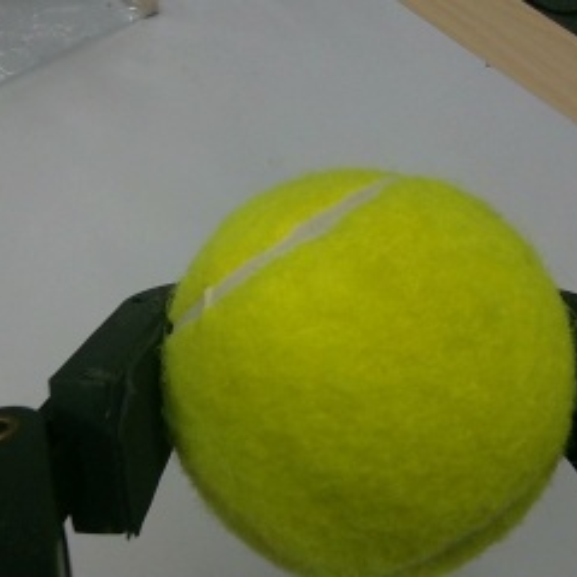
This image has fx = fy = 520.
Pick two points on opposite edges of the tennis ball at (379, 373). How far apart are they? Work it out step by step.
True size ~ 5.9 cm
Edges: (167, 373), (573, 373)
Apparent size = 573 - 167 = 406 px
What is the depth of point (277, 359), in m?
0.068
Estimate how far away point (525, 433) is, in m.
0.068
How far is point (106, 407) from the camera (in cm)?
6.7
